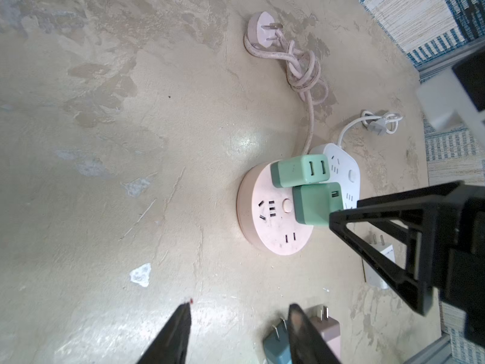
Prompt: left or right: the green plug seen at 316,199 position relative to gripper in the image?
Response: Right.

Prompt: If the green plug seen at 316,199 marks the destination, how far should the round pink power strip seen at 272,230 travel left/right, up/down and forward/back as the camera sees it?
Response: Right 0.04 m, then up 0.03 m, then back 0.01 m.

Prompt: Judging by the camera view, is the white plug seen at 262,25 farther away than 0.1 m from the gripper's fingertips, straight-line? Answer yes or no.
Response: Yes.

